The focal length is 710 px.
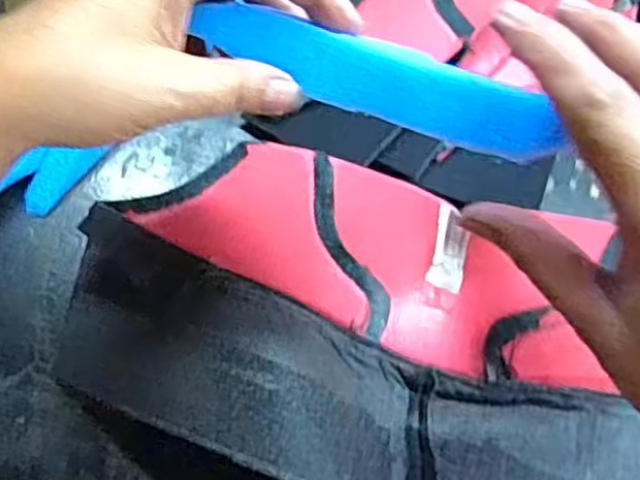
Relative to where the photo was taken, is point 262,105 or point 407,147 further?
point 407,147

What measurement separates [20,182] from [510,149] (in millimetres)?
281

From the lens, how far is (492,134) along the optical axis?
0.283m

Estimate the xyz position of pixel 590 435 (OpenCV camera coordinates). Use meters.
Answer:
(0.119, 0.086, 0.362)

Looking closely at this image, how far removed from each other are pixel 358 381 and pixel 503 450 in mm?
70

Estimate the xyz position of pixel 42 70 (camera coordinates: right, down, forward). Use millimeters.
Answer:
(-84, -51, 201)

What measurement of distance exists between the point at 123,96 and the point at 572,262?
162 mm

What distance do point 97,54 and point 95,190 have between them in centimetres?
22.0

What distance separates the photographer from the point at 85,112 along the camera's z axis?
214 millimetres

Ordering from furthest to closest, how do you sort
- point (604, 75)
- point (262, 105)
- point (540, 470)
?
point (540, 470) > point (262, 105) > point (604, 75)

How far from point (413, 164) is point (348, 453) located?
6.59 inches

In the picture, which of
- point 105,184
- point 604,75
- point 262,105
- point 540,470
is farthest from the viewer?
point 105,184

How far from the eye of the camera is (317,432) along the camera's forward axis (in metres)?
0.343

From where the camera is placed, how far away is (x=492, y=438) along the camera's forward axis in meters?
0.362

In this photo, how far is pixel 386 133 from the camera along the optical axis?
41.5cm

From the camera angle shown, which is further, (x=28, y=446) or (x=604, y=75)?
(x=28, y=446)

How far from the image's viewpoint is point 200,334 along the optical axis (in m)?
0.362

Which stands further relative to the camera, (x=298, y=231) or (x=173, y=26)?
(x=298, y=231)

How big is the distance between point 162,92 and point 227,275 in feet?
0.516

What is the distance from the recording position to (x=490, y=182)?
424 millimetres

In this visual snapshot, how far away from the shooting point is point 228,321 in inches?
14.23

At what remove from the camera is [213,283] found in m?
0.369

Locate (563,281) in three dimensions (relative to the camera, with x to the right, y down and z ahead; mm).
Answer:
(80, 12, 262)
